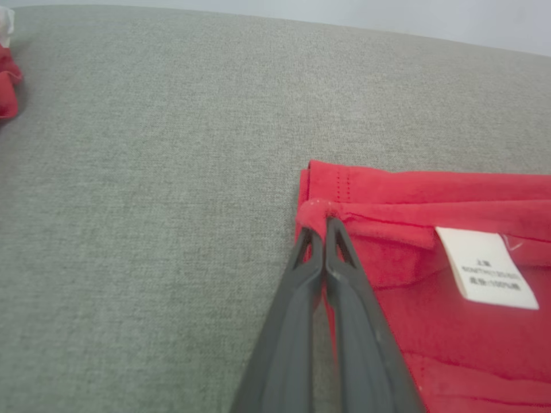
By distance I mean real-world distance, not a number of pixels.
1. what is distance between the spot at pixel (43, 314) and the spot at pixel (326, 398)
A rough figure will do.
roughly 11cm
2. Need to know the nearer one: the spot at pixel (344, 254) or the spot at pixel (268, 44).
the spot at pixel (344, 254)
3. Which is farther from the spot the photo was taken from, the spot at pixel (15, 362) or the spot at pixel (478, 107)?
the spot at pixel (478, 107)
